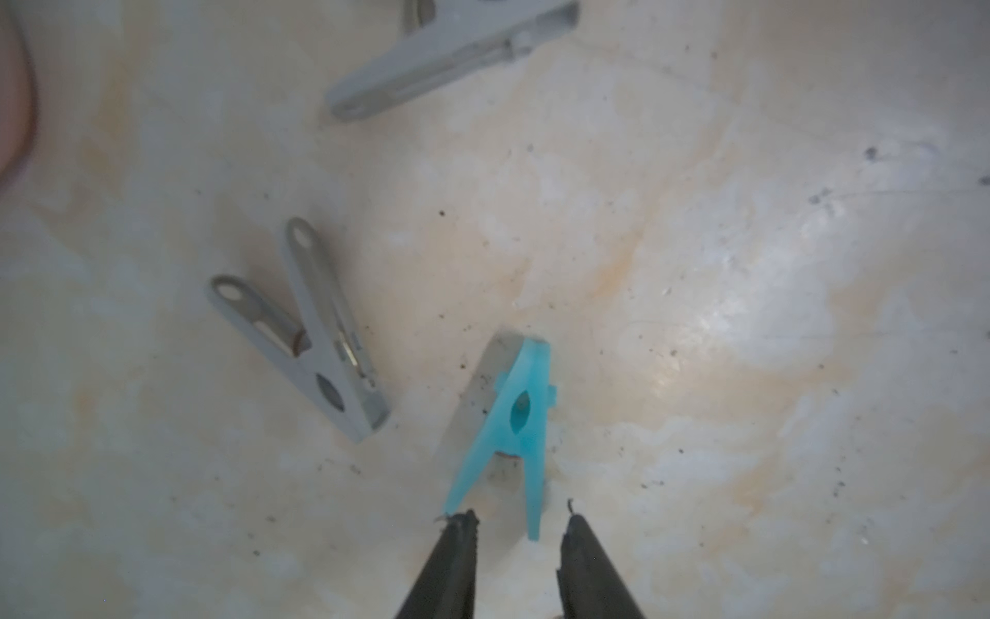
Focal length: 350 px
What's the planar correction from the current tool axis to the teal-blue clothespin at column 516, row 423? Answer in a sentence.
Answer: Jog 0.3 centimeters to the right and 2.6 centimeters up.
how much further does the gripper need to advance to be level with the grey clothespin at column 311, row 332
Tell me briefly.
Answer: Estimated 1.3 centimeters.
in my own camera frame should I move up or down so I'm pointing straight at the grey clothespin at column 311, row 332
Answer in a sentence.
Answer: Go up to aim at the grey clothespin at column 311, row 332.
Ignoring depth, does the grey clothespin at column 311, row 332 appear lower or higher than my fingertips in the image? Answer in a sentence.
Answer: In the image, the grey clothespin at column 311, row 332 appears higher than the fingertips.
